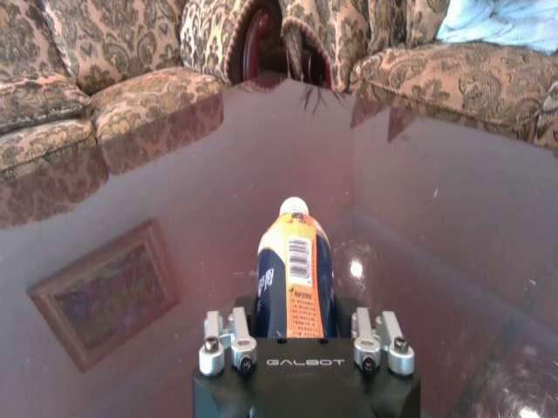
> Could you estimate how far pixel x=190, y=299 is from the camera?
Roughly 30.5 centimeters.
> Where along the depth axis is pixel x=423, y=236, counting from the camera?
Roughly 31.9 centimeters.
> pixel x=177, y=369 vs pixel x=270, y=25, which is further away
Pixel x=270, y=25.
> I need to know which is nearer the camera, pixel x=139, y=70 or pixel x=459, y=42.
Pixel x=459, y=42.
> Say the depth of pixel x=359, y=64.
Roughly 104.7 centimeters.
